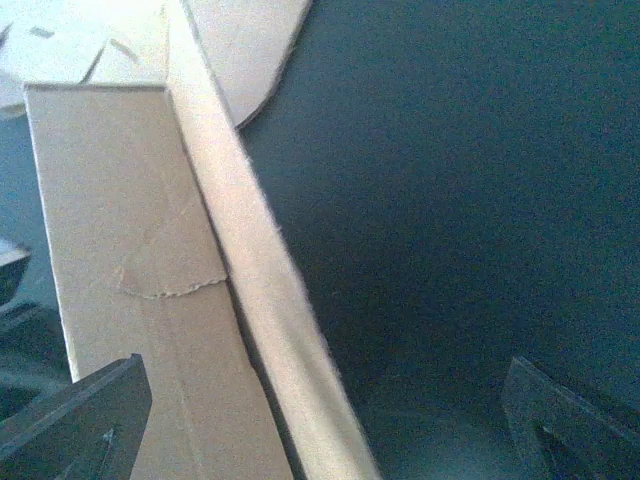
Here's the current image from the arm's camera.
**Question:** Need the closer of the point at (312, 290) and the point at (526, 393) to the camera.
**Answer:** the point at (526, 393)

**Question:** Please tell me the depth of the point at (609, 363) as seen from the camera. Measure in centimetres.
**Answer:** ~18.2cm

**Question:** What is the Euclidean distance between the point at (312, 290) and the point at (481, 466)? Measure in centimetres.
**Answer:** ~13.7cm

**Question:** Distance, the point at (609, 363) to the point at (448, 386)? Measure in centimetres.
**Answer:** ~7.6cm

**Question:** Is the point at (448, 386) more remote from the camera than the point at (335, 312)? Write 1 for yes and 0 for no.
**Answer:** 0

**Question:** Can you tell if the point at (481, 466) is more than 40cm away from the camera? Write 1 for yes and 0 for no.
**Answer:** 0

